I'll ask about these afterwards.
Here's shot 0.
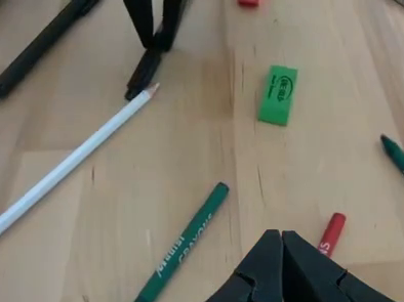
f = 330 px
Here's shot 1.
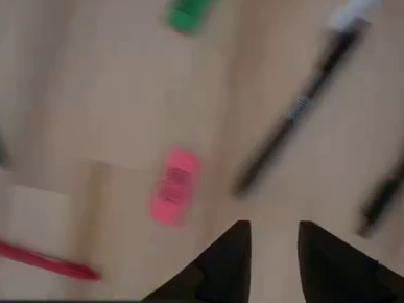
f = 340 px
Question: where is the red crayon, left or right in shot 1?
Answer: left

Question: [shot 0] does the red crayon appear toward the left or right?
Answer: right

